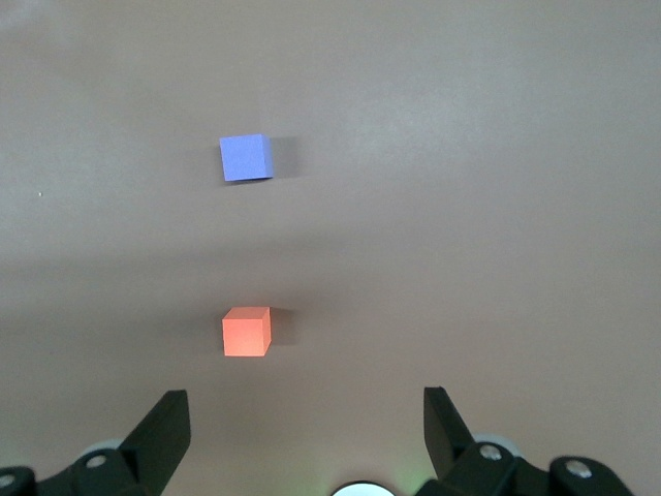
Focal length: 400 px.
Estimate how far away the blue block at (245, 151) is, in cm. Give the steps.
True size: about 6.0 cm
Endpoints: (244, 135), (248, 178)
Apparent size = sqrt((248 - 244)^2 + (178 - 135)^2) = 43 px
Distance = focal length * true size / apparent size = 400 * 6.0 / 43 = 55.8 cm
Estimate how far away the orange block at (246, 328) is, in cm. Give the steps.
True size: about 7.7 cm
Endpoints: (246, 307), (246, 355)
Apparent size = 355 - 307 = 48 px
Distance = focal length * true size / apparent size = 400 * 7.7 / 48 = 64.2 cm
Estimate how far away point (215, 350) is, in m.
0.69
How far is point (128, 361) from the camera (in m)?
0.69
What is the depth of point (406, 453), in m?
0.71
